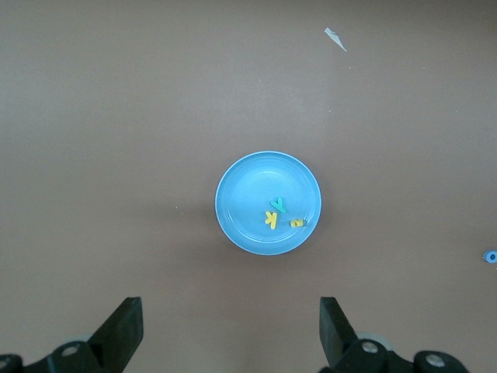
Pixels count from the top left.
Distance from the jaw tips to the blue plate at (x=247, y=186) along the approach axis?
Approx. 41.8 cm
